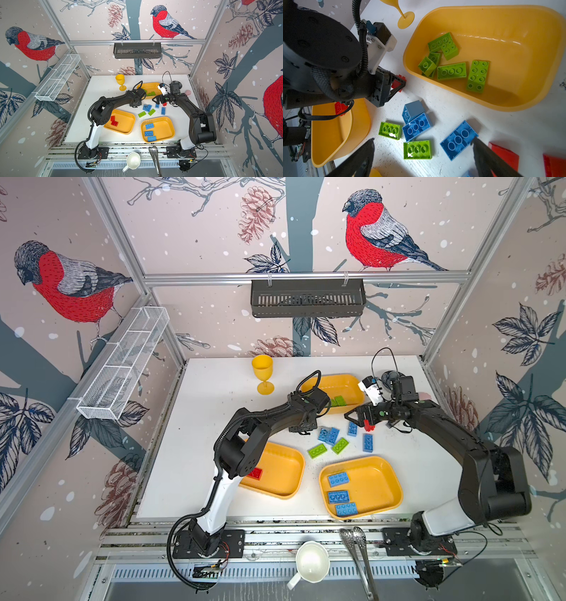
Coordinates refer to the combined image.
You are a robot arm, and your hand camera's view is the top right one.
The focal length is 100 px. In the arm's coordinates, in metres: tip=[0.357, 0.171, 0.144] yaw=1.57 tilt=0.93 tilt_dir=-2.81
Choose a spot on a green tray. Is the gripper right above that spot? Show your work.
Green tray: pixel (512, 61)
Where the gripper would land: (446, 137)
Error right in the image ≈ 0.139 m
Error up in the image ≈ 0.126 m
Image right, in the arm's axes = (cos(yaw), sin(yaw)) = (cos(1.57), sin(1.57)) = (0.001, 1.000)
Image up, in the arm's axes = (-sin(yaw), cos(yaw)) = (-1.000, 0.001)
Move = error right × image right + error up × image up = 0.139 × (0.001, 1.000) + 0.126 × (-1.000, 0.001) = (-0.126, 0.139) m
Target = tip + move = (0.357, 0.171) + (-0.126, 0.139) = (0.231, 0.310) m
Length of the move = √((-0.126)² + 0.139²) = 0.188 m
Lined up (within 0.02 m)? 0.188 ≥ 0.02, so no
